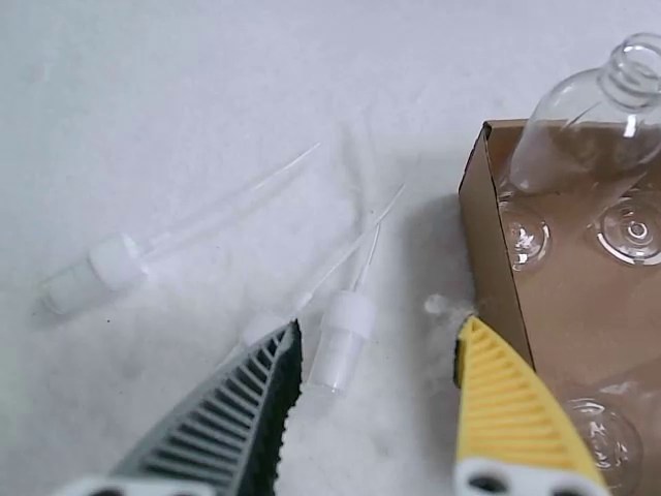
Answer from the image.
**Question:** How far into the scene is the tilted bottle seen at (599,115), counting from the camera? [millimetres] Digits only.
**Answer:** 148

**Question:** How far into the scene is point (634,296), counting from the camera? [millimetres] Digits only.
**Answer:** 211

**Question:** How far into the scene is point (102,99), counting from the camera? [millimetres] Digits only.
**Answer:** 266

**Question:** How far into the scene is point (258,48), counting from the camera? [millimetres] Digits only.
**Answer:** 286

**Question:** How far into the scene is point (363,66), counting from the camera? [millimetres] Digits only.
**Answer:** 279

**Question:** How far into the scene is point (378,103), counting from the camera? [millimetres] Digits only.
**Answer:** 265

